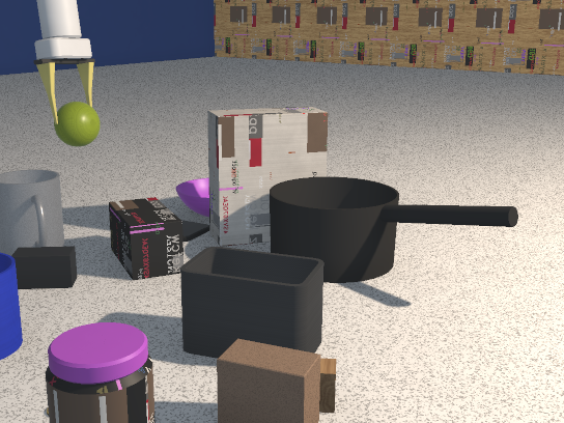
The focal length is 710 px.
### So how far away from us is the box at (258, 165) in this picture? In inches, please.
38.9 in

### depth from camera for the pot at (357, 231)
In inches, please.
33.8 in

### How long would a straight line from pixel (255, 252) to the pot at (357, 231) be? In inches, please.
7.0 in

